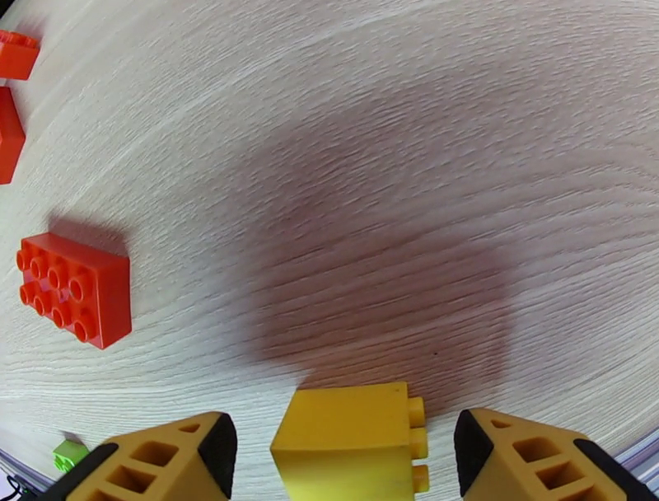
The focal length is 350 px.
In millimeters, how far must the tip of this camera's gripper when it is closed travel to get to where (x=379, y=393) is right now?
17

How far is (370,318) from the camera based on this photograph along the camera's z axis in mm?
103

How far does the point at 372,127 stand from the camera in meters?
0.092

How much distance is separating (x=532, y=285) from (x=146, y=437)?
11.7 centimetres

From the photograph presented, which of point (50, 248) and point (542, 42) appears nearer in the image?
point (542, 42)

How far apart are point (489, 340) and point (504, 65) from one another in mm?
85

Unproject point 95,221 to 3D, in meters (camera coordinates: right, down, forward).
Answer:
(-0.098, -0.015, 0.111)

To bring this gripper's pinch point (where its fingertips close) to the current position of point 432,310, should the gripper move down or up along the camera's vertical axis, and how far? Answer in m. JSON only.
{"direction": "up", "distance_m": 0.034}

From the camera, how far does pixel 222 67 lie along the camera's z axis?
93 millimetres

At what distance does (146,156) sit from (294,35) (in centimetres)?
6.4

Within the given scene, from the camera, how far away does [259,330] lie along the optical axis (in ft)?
0.358

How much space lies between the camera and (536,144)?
0.086 metres

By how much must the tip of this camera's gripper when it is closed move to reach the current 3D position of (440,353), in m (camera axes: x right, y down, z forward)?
(0.029, -0.020, 0.012)

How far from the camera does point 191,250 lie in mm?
107

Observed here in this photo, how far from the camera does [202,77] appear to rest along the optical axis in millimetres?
95

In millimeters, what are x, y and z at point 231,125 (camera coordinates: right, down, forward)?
(-33, -41, 97)

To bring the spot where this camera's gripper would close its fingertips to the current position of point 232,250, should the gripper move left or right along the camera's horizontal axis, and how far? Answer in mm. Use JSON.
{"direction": "left", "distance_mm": 35}

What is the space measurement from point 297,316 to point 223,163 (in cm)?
5.3

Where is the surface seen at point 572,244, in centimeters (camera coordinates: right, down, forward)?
(7.3, -0.5, 9.0)

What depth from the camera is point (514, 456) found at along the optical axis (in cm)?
6.0

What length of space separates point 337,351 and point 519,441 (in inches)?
2.44

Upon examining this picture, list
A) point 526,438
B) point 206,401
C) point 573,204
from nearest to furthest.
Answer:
point 526,438 → point 573,204 → point 206,401

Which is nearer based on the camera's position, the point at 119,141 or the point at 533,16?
the point at 533,16

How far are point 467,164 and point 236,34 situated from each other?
0.083 meters

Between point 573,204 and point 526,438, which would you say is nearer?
point 526,438

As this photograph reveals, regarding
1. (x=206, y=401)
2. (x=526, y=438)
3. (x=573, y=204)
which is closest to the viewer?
(x=526, y=438)

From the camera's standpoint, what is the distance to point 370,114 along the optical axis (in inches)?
3.59
